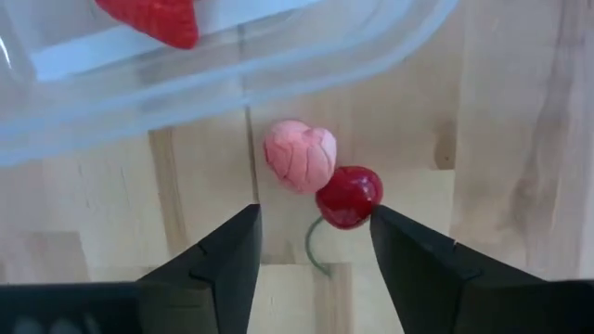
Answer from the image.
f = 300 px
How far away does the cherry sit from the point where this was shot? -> Around 11.6 centimeters.
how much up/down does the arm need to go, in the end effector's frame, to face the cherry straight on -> Up by 0.4 centimeters.
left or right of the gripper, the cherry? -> Right.
